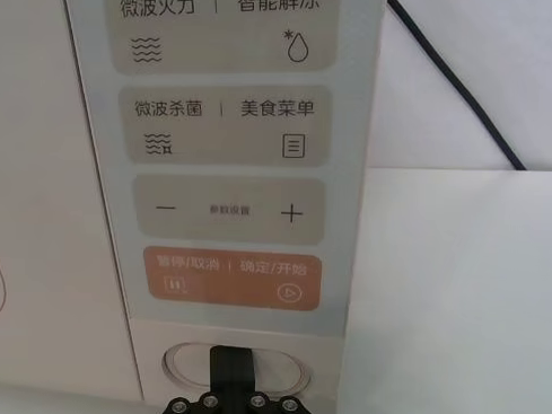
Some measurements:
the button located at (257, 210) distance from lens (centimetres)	13.5
